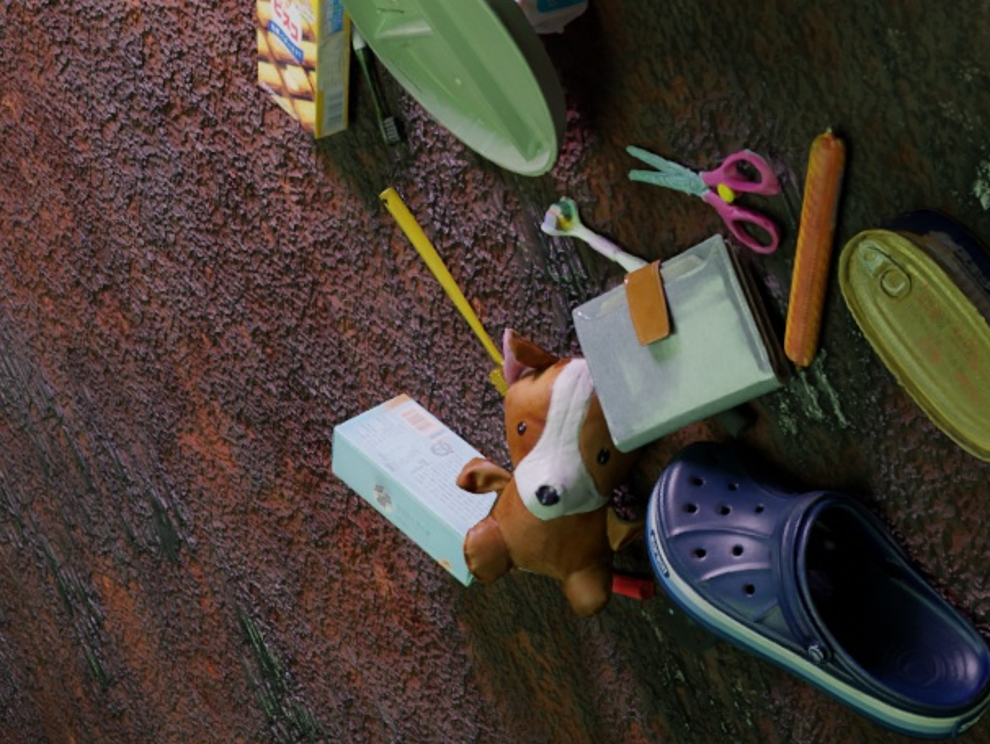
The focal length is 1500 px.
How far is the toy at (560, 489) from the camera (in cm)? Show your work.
Edges: (566, 357), (494, 581)
Real size across the view ≈ 16.6 cm
Apparent size = √((566 − 494)² + (581 − 357)²) = 235 px
Depth = focal length × real size / apparent size = 1500 × 16.6 / 235 = 106.0 cm
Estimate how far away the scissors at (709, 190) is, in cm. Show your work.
Edges: (626, 149), (780, 241)
Real size across the view ≈ 11.3 cm
Apparent size = √((780 − 626)² + (241 − 149)²) = 179 px
Depth = focal length × real size / apparent size = 1500 × 11.3 / 179 = 94.7 cm
